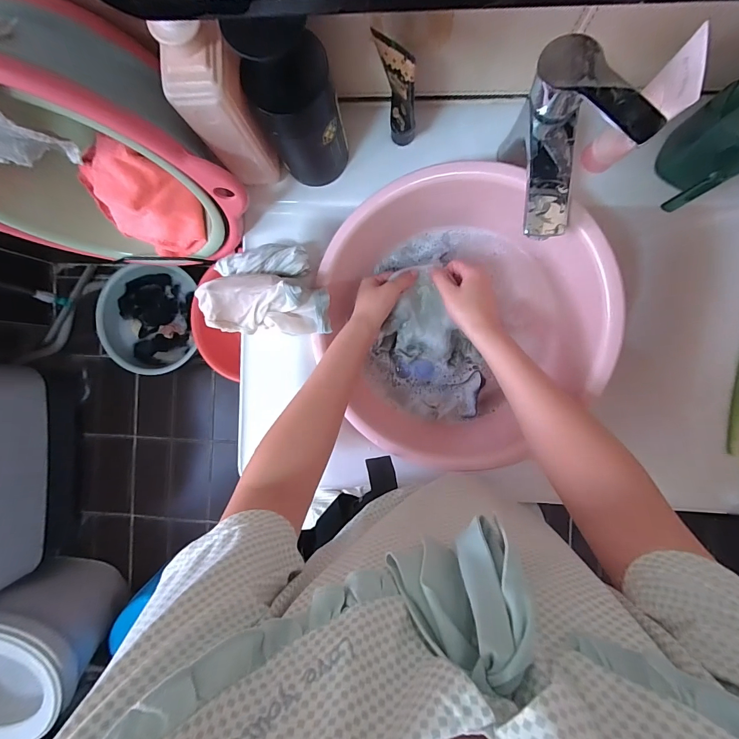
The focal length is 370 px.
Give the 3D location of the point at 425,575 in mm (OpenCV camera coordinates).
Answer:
(34, 123, 223)

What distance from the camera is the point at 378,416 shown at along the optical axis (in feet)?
1.67

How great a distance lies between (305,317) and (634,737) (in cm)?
42.9

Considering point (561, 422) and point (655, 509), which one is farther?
point (561, 422)

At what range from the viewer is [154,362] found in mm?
1374

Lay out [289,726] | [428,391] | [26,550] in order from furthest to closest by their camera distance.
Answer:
[26,550], [428,391], [289,726]

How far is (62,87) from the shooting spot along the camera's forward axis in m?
0.30

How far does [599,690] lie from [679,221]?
0.55 metres

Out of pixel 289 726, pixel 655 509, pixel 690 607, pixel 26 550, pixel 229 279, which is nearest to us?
pixel 289 726

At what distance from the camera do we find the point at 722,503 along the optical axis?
47.1 centimetres

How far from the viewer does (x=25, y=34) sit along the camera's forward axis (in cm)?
30.4

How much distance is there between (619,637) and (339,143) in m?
0.49

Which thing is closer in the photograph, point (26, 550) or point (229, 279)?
point (229, 279)

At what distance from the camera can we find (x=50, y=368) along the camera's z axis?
132.8 centimetres

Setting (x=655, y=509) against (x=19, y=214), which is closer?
(x=655, y=509)

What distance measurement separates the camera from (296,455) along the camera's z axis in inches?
13.82

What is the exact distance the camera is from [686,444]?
50.0cm

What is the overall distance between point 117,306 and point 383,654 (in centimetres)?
153.9

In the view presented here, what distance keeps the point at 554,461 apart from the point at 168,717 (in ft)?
1.07

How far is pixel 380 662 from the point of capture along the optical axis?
188mm

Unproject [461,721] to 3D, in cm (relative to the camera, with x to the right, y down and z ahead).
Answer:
(3.7, 14.2, 15.2)

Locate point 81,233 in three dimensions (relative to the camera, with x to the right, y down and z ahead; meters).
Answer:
(-0.418, -0.198, 0.535)

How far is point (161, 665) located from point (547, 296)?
53.4 cm
